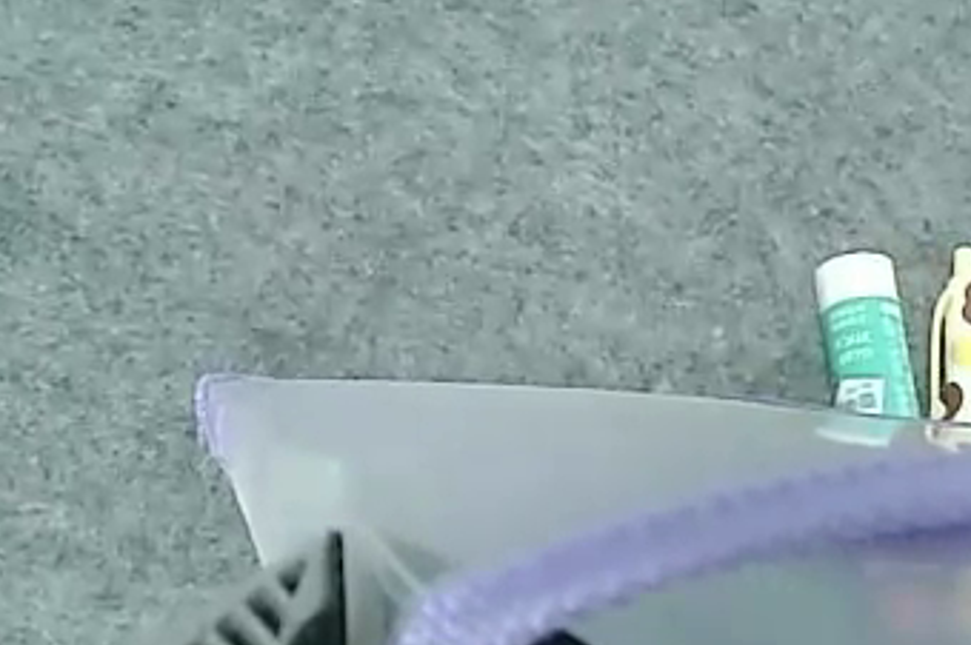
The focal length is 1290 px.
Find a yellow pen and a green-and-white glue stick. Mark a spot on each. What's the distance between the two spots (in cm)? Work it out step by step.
Yellow pen: at (961, 315), depth ≈ 35.0 cm
Green-and-white glue stick: at (861, 301), depth ≈ 33.3 cm
Gap across the image ≈ 3.2 cm
Depth gap = 35.0 − 33.3 = 1.7 cm
Distance = √(gap across the image² + depth gap²) = √(3.2² + 1.7²) = 3.6 cm
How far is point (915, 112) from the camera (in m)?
0.379
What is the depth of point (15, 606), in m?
0.280
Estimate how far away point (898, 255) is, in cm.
35.8
